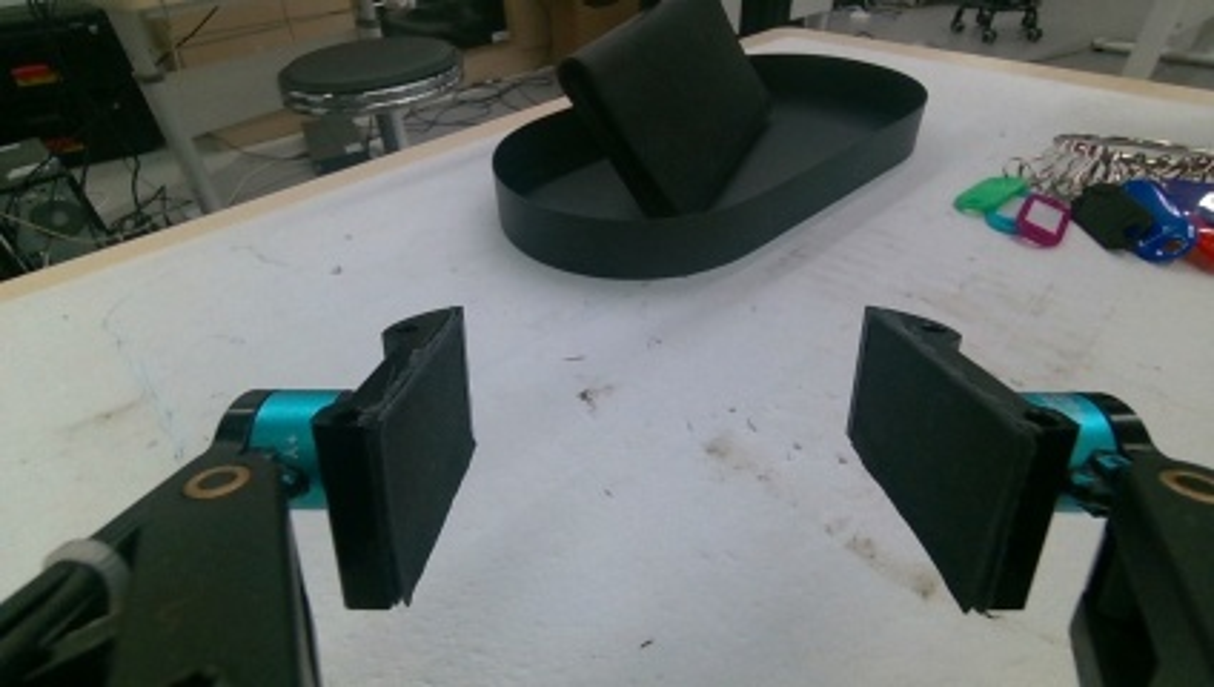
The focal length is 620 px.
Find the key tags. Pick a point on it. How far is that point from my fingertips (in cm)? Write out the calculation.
Where the fingertips would meet: at (660, 384), depth ≈ 11.4 cm
Key tags: at (1100, 213), depth ≈ 29.5 cm
Forward = object depth − fingertip depth = 29.5 − 11.4 = 18.1 cm
Right of the fingertips ≈ 22.6 cm
Down from the fingertips ≈ -7.0 cm
Straight-line distance = √(forward² + right² + down²) = √(18.1² + 22.6² + (-7.0)²) = 29.8 cm
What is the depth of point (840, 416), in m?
0.21
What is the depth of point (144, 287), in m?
0.30
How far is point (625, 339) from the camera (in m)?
0.25
